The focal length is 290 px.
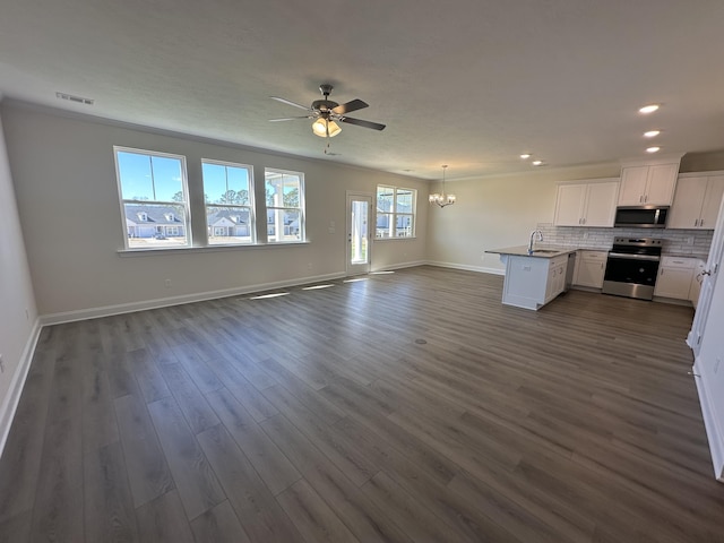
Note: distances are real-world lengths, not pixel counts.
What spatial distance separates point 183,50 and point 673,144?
6.57 metres

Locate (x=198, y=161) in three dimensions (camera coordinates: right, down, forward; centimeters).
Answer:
(-270, -182, 483)

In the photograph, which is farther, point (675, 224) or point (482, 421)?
point (675, 224)

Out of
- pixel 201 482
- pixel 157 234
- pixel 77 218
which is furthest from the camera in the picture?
pixel 157 234

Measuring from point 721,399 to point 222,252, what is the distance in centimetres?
611

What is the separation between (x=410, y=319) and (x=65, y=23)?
432 cm

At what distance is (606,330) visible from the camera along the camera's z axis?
4012mm

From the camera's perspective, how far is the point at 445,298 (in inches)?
220

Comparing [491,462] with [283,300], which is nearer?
[491,462]

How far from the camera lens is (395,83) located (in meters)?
2.72

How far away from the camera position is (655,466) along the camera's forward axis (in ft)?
5.90

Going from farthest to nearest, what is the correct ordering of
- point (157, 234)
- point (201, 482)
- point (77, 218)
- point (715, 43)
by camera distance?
point (157, 234) > point (77, 218) > point (715, 43) > point (201, 482)

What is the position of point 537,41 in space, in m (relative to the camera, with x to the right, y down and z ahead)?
(1.22, -1.60, 2.04)

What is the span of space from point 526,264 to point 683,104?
2554mm

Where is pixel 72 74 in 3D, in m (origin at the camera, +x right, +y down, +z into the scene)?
(-2.65, -1.81, 2.69)

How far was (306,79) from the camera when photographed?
2.70 m

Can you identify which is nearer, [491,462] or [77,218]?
[491,462]

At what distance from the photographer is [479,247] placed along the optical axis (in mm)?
8367

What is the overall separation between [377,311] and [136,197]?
4.01 meters

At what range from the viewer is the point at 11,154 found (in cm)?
345

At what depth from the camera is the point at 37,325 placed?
3.64 meters

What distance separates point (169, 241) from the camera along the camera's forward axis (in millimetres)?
4762

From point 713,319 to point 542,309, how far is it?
2236 millimetres
